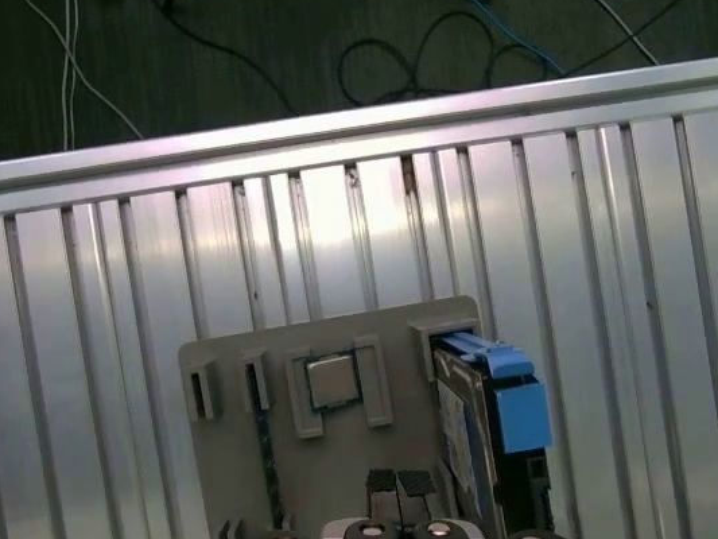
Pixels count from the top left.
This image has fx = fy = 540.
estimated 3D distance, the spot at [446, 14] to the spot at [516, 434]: 1.227 m
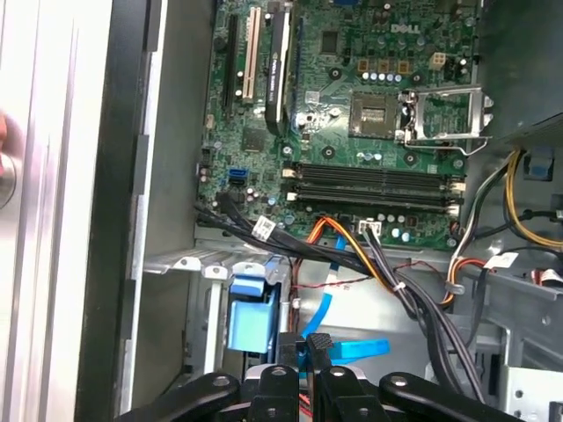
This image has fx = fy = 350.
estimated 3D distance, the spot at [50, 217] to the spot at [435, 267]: 0.392 m
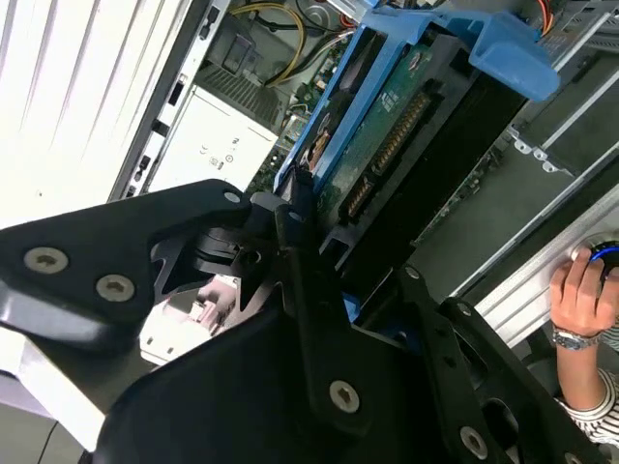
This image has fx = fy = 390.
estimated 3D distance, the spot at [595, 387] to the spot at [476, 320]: 0.782 m
